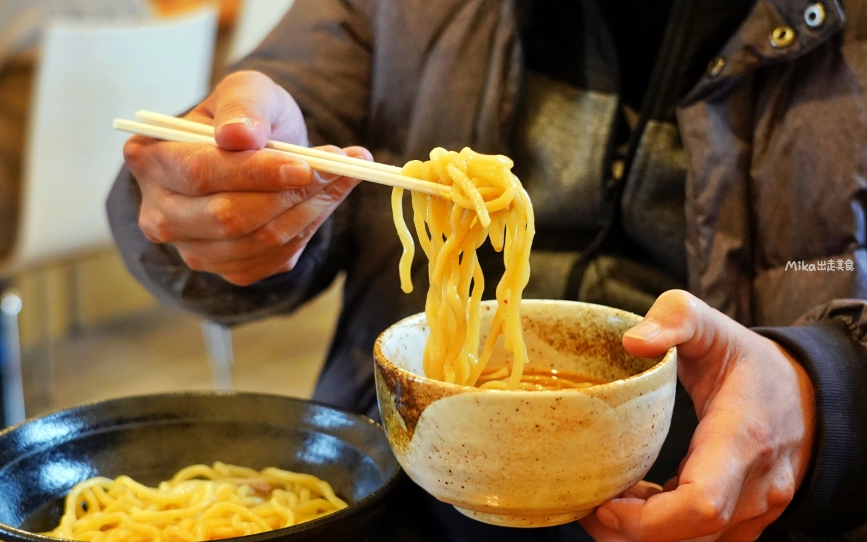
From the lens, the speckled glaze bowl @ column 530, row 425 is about 463 millimetres away.
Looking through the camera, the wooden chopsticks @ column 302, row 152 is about 575 millimetres away.
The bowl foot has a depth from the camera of 497 millimetres.
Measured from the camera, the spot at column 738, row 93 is 689 millimetres away.
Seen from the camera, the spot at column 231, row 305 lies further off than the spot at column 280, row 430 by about 144 millimetres.
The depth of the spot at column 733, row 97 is 689 millimetres.
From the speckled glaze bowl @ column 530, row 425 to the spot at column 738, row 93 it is 310 millimetres.
